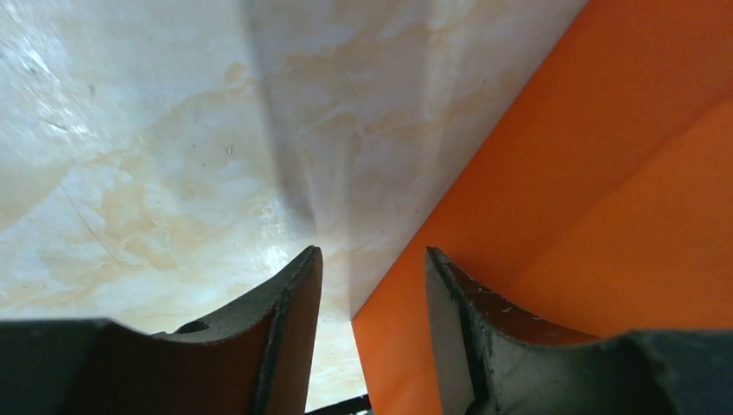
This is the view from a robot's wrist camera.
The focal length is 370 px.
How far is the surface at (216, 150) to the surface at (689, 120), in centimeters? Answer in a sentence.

The direct distance between the surface at (216, 150) and the surface at (689, 120) works out to 13.3 centimeters.

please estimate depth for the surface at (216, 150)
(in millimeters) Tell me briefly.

The surface at (216, 150) is at a depth of 121 millimeters.

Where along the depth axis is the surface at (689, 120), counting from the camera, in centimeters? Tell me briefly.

The depth of the surface at (689, 120) is 9.2 centimeters.

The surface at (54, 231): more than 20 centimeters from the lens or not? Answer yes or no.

no

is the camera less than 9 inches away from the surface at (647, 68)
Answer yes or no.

yes

